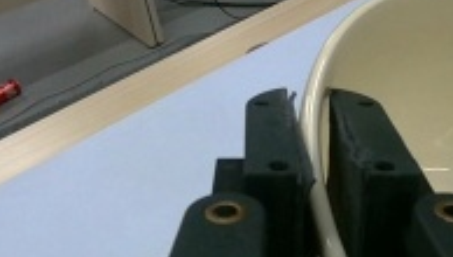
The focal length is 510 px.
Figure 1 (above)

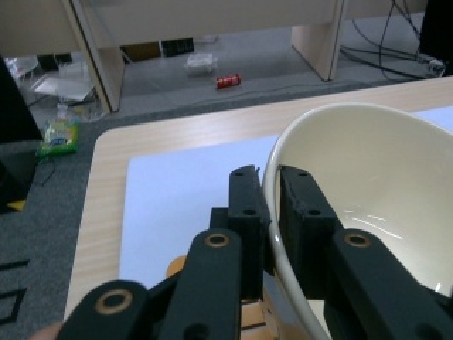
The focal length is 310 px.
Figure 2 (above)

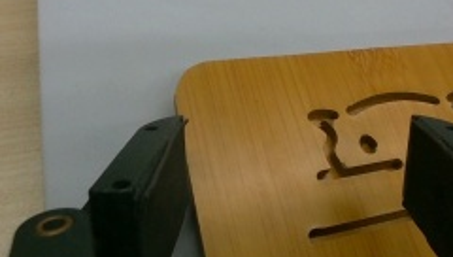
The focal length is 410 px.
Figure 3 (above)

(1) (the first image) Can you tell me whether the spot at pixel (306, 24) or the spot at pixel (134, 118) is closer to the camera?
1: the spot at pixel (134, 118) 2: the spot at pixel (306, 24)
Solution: 1
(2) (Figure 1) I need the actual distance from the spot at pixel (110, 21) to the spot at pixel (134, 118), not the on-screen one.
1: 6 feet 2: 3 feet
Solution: 1
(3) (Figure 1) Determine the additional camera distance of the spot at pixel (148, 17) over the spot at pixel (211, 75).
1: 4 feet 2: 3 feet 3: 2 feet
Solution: 1
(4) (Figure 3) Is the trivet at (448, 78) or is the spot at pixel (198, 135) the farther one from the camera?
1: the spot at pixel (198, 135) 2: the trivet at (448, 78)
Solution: 2
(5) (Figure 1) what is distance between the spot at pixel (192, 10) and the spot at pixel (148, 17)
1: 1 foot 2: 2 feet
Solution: 1
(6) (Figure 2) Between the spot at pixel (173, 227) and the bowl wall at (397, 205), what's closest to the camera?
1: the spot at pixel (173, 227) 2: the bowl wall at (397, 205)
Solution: 2
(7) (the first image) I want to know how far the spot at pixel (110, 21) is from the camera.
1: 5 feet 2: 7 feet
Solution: 2
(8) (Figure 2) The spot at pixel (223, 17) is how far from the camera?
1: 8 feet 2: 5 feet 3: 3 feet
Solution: 2
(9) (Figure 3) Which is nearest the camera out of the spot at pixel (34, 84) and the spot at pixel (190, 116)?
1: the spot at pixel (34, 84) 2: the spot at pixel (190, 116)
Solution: 2
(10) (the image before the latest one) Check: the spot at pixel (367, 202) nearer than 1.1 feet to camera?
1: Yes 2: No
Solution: 1
